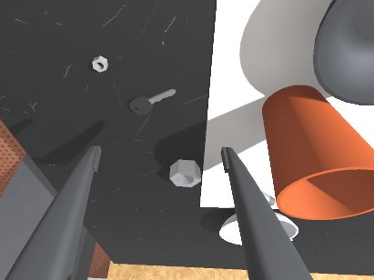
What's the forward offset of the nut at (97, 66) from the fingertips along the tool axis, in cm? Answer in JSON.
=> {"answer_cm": 10.9}
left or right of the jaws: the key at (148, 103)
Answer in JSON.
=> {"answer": "left"}
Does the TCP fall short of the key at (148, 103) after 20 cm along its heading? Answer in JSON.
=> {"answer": false}
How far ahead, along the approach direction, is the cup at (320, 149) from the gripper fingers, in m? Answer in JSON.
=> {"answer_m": 0.016}
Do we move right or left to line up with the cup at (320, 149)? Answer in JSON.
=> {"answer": "right"}
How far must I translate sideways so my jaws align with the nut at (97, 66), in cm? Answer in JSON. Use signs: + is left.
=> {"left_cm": 6.3}
